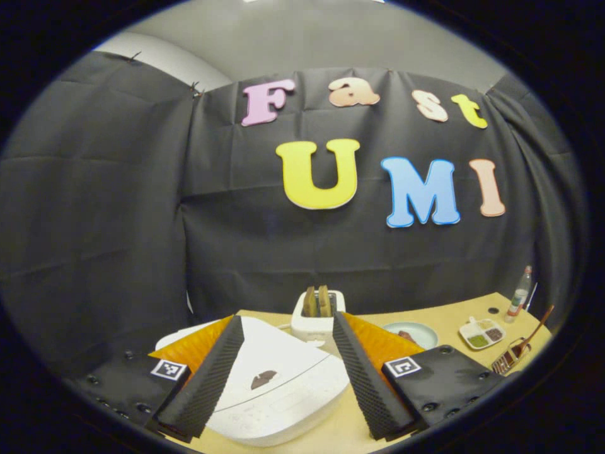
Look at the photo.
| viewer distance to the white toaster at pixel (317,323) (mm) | 401 |
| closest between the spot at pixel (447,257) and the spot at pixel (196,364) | spot at pixel (196,364) |
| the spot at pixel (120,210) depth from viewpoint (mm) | 551 |
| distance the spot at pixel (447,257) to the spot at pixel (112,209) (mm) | 1331 |
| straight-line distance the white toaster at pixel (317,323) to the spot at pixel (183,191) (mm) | 938 |
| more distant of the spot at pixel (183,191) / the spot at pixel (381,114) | spot at pixel (183,191) |
